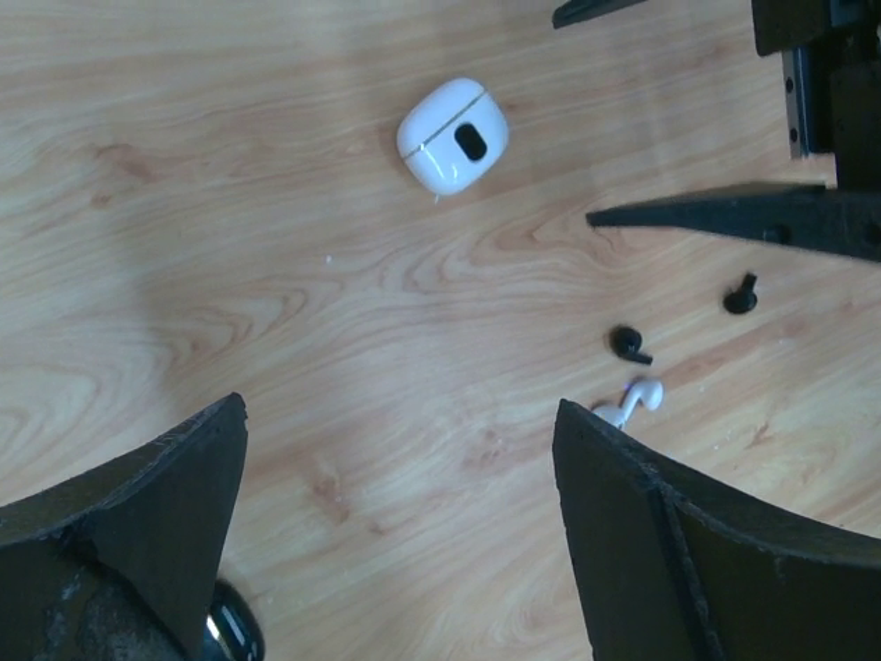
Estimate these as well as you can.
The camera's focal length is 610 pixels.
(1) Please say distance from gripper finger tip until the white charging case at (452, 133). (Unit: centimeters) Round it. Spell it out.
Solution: eighteen centimetres
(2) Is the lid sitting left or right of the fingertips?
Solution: right
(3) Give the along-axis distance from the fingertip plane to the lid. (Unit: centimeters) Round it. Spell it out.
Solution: nineteen centimetres
